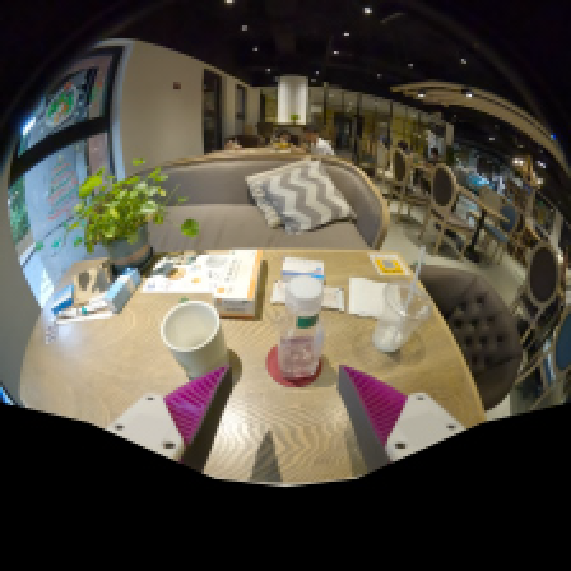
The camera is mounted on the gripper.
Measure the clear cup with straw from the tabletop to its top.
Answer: 11.1 cm
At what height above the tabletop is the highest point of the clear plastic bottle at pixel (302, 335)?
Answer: 16.6 cm
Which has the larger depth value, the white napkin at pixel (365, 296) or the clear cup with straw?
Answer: The white napkin
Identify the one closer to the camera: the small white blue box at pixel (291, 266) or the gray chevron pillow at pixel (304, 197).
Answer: The small white blue box
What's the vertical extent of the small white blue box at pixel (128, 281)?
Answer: 4.0 cm
